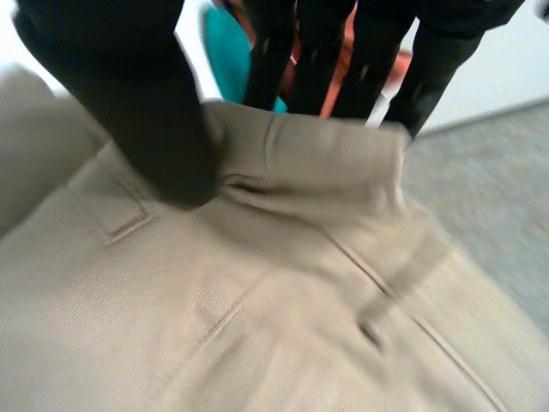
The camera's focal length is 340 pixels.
Quick sanity check: pixel (531, 34) more than 1000 millimetres out from the camera? Answer yes or no.
Answer: no
Estimate, in the real 3D scene, the distance from pixel (515, 258) to pixel (544, 194). [mm] Number only.
Answer: 155
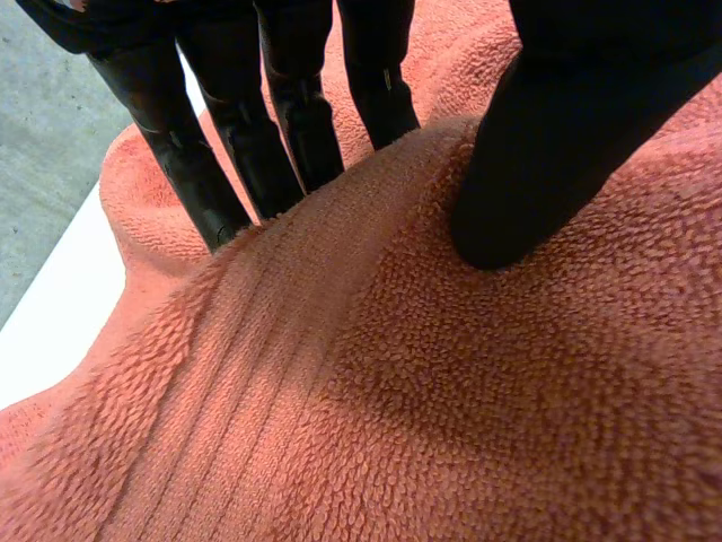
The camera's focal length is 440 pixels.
Quick sanity check: pixel (85, 253) more than 200 millimetres out from the camera? Answer yes or no.
Answer: yes
Estimate, in the real 3D scene, the distance from pixel (45, 93) to pixel (31, 183). [mm] Number only.
Answer: 103
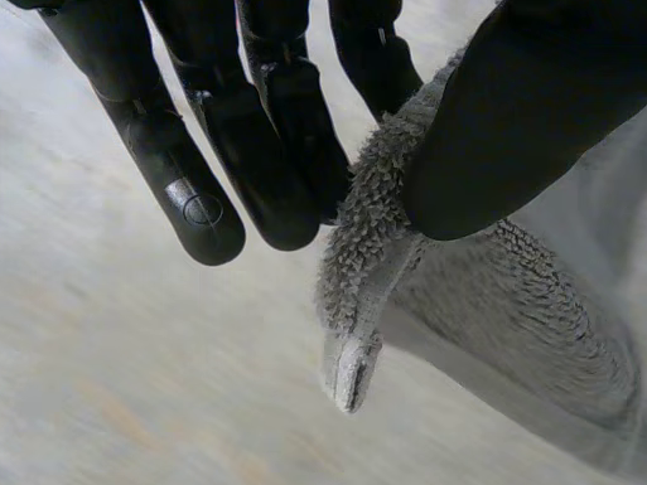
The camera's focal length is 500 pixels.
Quick sanity check: pixel (188, 412) more than 400 millimetres out from the camera? Answer yes or no.
Answer: yes
Estimate, in the real 3D scene, the distance from pixel (164, 296) to pixel (46, 370). [mm] Number only.
Answer: 162
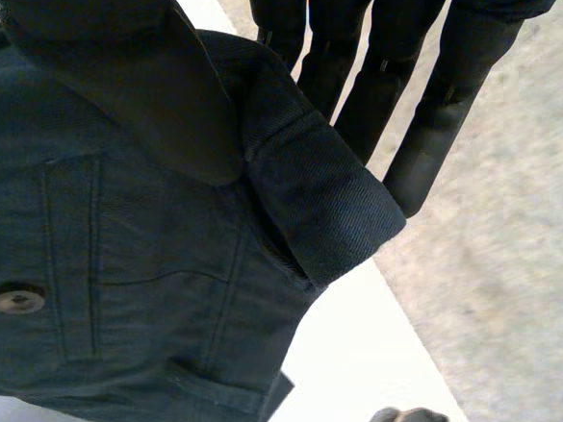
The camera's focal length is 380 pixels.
Quick sanity check: pixel (1, 418) more than 410 millimetres out from the camera? Answer yes or no.
Answer: no
Estimate, in the real 3D scene, the distance from pixel (515, 365) to pixel (420, 368). [mm] Number only.
Answer: 151
